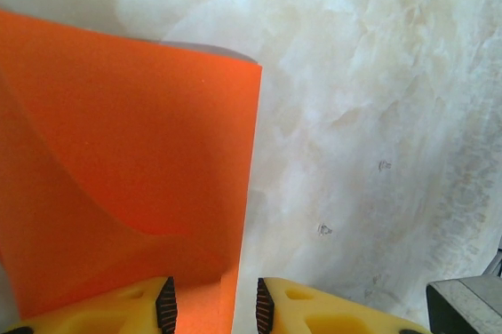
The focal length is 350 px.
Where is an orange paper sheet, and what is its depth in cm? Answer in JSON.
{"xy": [91, 149], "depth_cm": 7.1}
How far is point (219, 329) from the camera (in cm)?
11.0
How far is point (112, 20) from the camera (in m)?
0.069
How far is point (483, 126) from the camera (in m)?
0.286
